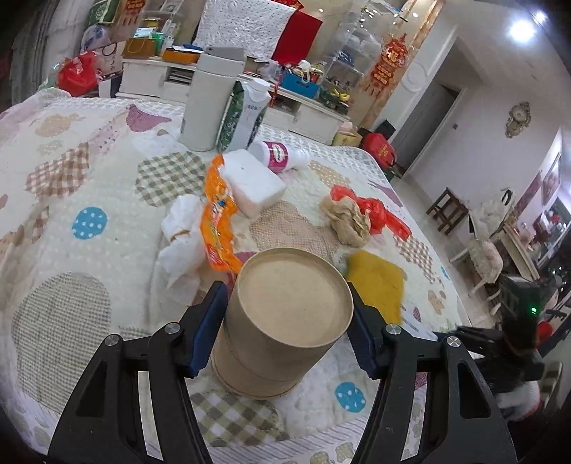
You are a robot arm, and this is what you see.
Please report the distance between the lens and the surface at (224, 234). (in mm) 204 mm
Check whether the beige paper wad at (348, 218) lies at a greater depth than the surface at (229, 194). yes
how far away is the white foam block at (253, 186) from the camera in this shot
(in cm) 24.1 cm
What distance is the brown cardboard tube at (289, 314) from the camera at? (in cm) 8.7 cm
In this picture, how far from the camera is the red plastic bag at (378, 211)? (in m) 0.306 m
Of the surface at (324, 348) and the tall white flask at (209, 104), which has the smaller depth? the surface at (324, 348)
